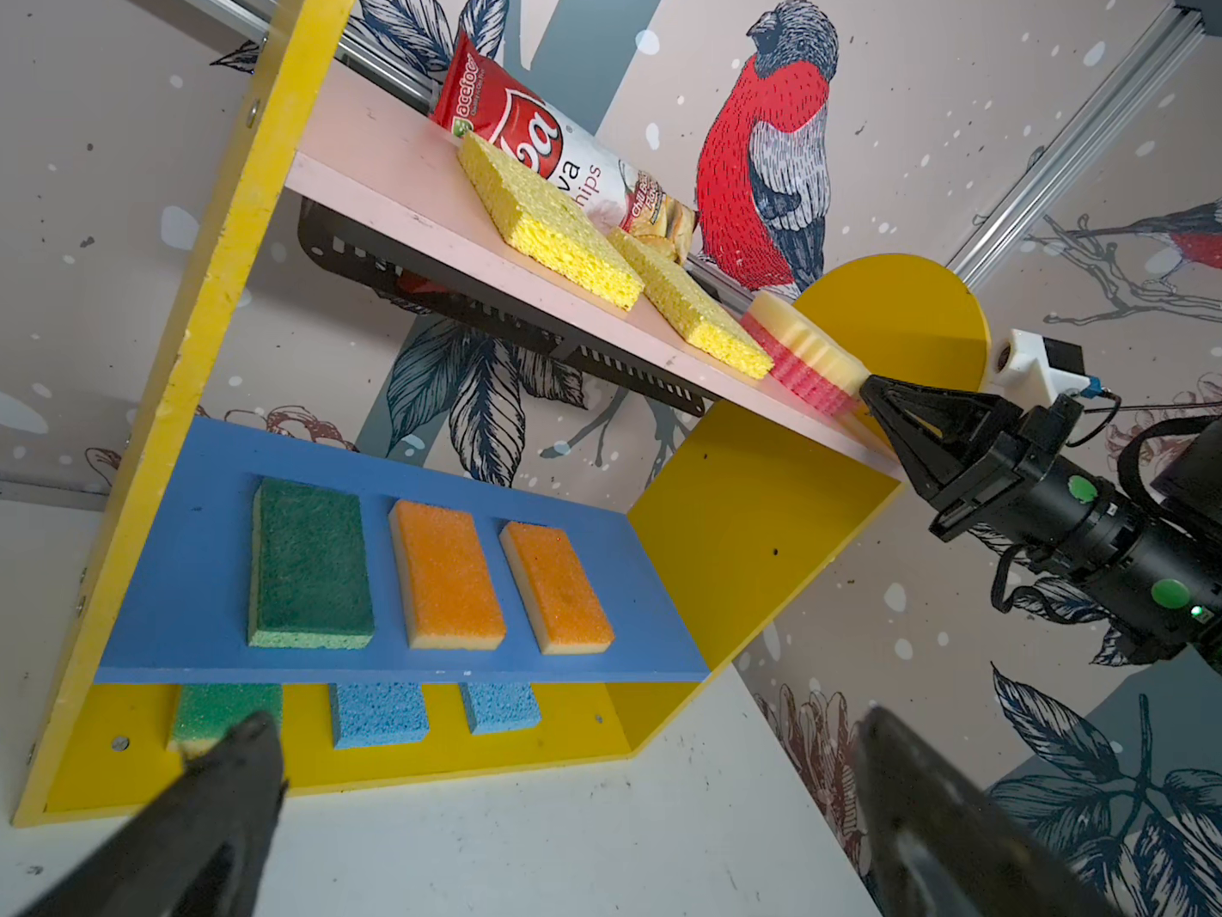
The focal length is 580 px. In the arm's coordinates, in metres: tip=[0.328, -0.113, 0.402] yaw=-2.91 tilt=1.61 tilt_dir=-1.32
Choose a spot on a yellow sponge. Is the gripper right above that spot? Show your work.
Yellow sponge: at (536, 216)
Going straight down, the gripper lands: below the image
Offset right in the image ≈ -0.034 m
Offset up in the image ≈ 0.200 m
Image right, in the arm's axes = (cos(yaw), sin(yaw)) = (cos(-2.91), sin(-2.91)) = (-0.973, -0.230)
Image up, in the arm's axes = (-sin(yaw), cos(yaw)) = (0.230, -0.973)
Move = offset right · image right + offset up · image up = -0.034 · (-0.973, -0.230) + 0.200 · (0.230, -0.973) = (0.079, -0.187) m
Target = tip + move = (0.328, -0.113) + (0.079, -0.187) = (0.407, -0.300) m
Distance to move = √(0.079² + (-0.187)²) = 0.203 m
Lined up (within 0.02 m)? 0.203 ≥ 0.02, so no
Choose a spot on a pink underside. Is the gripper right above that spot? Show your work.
Pink underside: at (822, 395)
Going straight down, the gripper lands: below the image
Offset right in the image ≈ 0.198 m
Offset up in the image ≈ 0.305 m
Image right, in the arm's axes = (cos(yaw), sin(yaw)) = (cos(-2.91), sin(-2.91)) = (-0.973, -0.230)
Image up, in the arm's axes = (-sin(yaw), cos(yaw)) = (0.230, -0.973)
Move = offset right · image right + offset up · image up = 0.198 · (-0.973, -0.230) + 0.305 · (0.230, -0.973) = (-0.123, -0.342) m
Target = tip + move = (0.328, -0.113) + (-0.123, -0.342) = (0.205, -0.455) m
Distance to move = √((-0.123)² + (-0.342)²) = 0.363 m
Lined up (within 0.02 m)? 0.363 ≥ 0.02, so no
